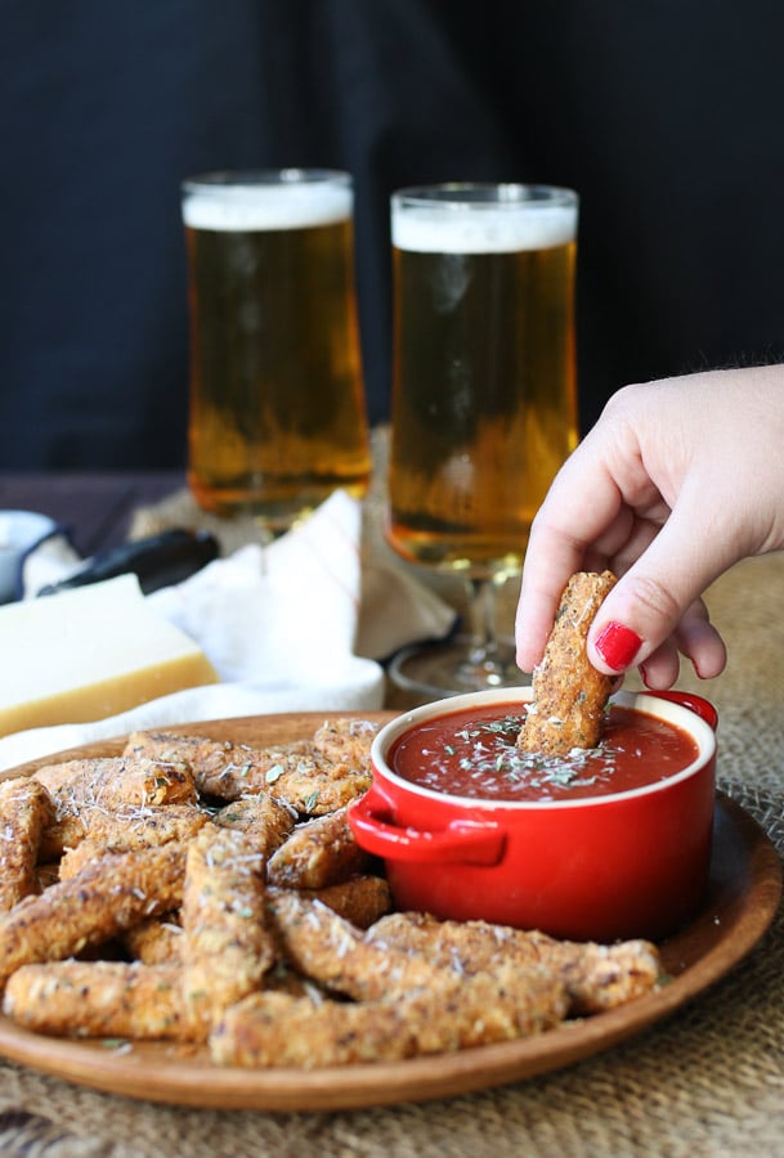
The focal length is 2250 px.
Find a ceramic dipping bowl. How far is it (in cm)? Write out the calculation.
Pixel: (550, 834)
Opposite edges: (352, 829), (709, 834)
Span in pixels = sqrt((709 - 352)^2 + (834 - 829)^2) = 357 px
Actual span ≈ 10.1 cm
Distance = focal length * actual span / span in pixels = 2250 * 10.1 / 357 = 63.7 cm
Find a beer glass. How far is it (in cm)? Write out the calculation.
Pixel: (479, 396)
Opposite edges: (456, 690), (491, 184)
Span in pixels = sqrt((491 - 456)^2 + (690 - 184)^2) = 507 px
Actual span ≈ 20.8 cm
Distance = focal length * actual span / span in pixels = 2250 * 20.8 / 507 = 92.3 cm
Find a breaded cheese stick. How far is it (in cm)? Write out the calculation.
Pixel: (388, 1022)
Opposite edges: (210, 1042), (565, 1001)
Span in pixels = sqrt((565 - 210)^2 + (1042 - 1001)^2) = 357 px
Actual span ≈ 9.2 cm
Distance = focal length * actual span / span in pixels = 2250 * 9.2 / 357 = 58.0 cm
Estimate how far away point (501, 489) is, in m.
0.921
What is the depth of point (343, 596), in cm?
95.1
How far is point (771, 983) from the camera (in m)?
0.656
